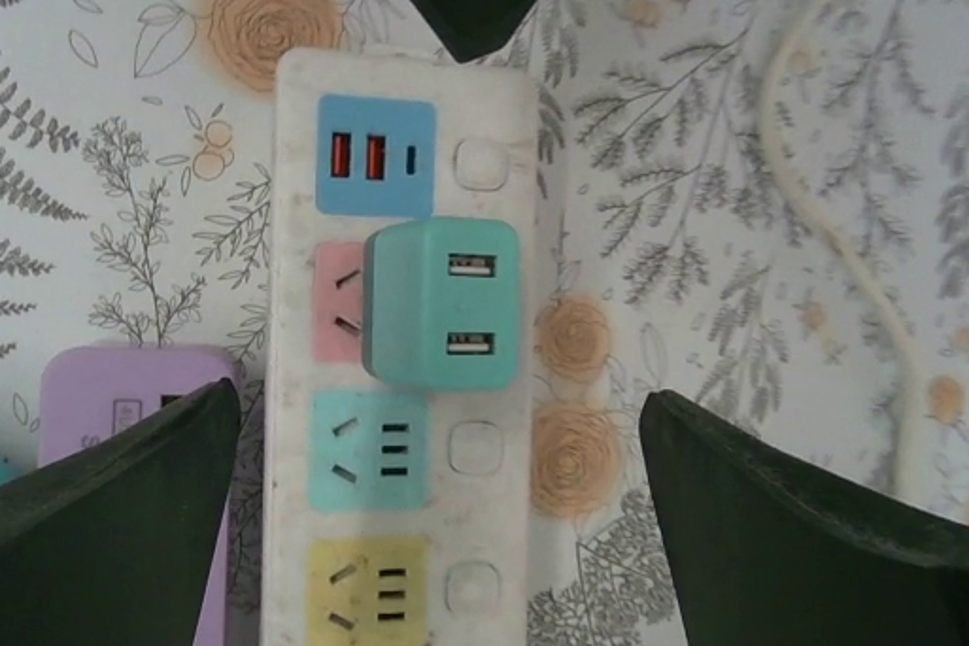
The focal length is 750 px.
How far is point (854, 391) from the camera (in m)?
0.286
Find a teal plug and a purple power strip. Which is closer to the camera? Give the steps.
Teal plug: at (441, 274), depth ~ 16.8 cm
Purple power strip: at (97, 388), depth ~ 19.5 cm
Compare the depths: 16.8 < 19.5
Answer: teal plug
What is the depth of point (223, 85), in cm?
23.3
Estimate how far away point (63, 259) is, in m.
0.222
